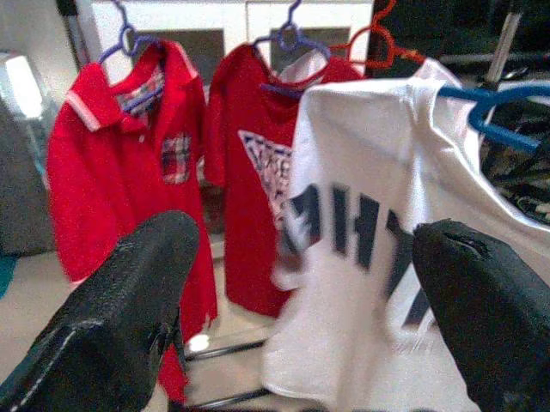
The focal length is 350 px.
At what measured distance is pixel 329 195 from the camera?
41.8 cm

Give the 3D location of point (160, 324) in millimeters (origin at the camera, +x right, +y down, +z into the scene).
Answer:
(-26, 25, 75)

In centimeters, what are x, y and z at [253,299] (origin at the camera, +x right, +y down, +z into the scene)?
(-5.9, 22.4, 83.7)

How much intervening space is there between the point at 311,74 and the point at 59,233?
0.432 meters

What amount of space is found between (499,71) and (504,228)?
1.799 ft

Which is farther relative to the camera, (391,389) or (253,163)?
(253,163)

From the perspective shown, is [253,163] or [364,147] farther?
[253,163]

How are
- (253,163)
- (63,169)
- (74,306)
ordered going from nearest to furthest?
(74,306) → (63,169) → (253,163)

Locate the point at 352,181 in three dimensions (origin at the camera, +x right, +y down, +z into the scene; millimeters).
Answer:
(81, -27, 381)

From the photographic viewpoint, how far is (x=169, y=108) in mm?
547

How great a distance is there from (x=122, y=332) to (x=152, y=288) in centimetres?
1.2

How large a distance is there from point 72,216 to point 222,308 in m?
0.665

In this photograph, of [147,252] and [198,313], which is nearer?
[147,252]

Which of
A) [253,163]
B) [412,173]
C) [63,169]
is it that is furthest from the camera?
[253,163]

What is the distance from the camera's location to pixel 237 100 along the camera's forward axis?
23.41 inches

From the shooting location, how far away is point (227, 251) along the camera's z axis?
808 millimetres

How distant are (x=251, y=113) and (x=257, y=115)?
12 mm

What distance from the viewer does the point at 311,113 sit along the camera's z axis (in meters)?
0.380

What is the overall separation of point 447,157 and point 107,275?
0.262 metres

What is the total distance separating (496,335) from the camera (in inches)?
2.72

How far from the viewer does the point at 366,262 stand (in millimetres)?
409

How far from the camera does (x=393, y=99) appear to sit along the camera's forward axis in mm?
287

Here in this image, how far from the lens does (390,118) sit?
0.298 meters
